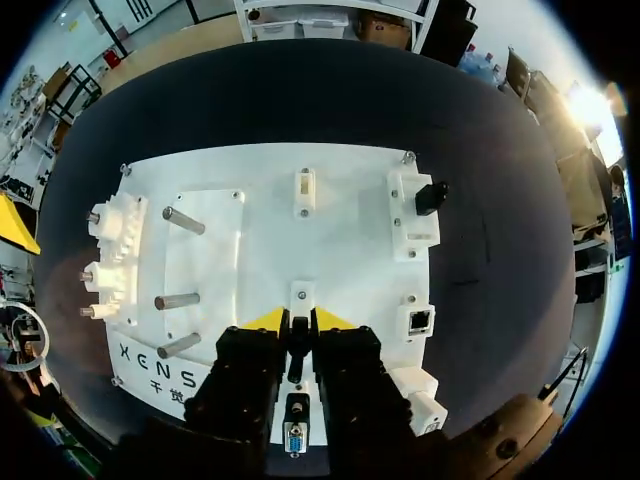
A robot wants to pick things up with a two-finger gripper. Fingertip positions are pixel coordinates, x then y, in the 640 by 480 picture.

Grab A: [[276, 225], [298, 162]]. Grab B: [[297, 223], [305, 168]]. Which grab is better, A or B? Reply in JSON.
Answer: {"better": "B", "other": "slips"}

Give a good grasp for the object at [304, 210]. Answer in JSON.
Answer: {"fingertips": [[279, 194], [329, 196]]}

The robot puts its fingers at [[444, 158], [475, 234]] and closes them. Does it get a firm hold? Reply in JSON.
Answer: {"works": false, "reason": "misses"}

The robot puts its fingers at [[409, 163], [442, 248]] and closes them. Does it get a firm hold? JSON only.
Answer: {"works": true}

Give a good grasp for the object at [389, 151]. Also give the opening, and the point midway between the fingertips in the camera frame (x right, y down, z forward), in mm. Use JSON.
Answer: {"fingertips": [[404, 149], [442, 268]], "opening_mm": 85, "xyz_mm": [76, -19, 121]}

